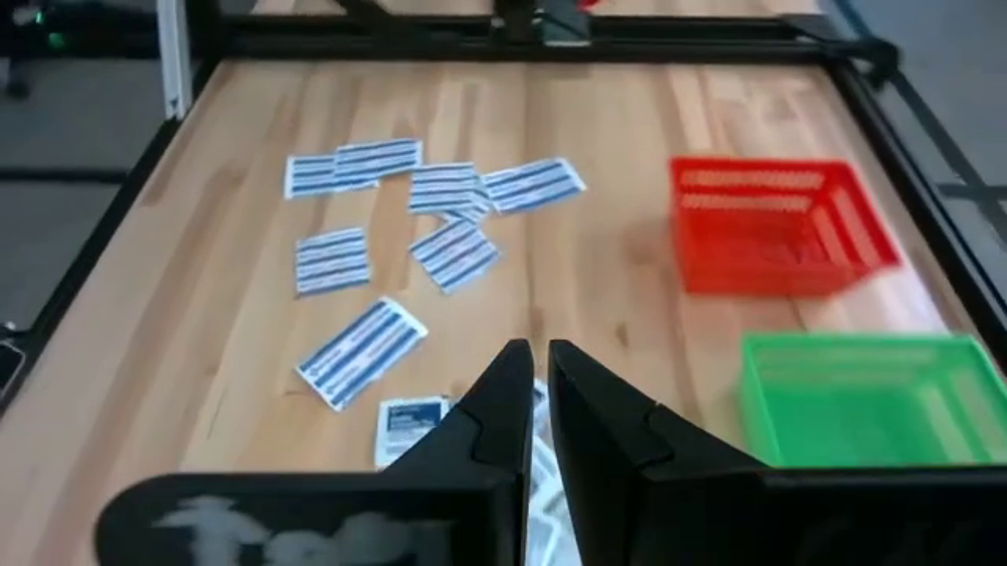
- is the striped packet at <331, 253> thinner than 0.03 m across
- No
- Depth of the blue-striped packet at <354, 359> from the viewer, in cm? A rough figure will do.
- Approximately 39 cm
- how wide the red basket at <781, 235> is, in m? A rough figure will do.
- Approximately 0.15 m
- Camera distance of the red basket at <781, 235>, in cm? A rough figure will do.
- Approximately 46 cm
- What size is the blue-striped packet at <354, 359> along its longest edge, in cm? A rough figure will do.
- Approximately 9 cm
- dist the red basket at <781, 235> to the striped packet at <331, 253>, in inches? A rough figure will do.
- Approximately 16 in
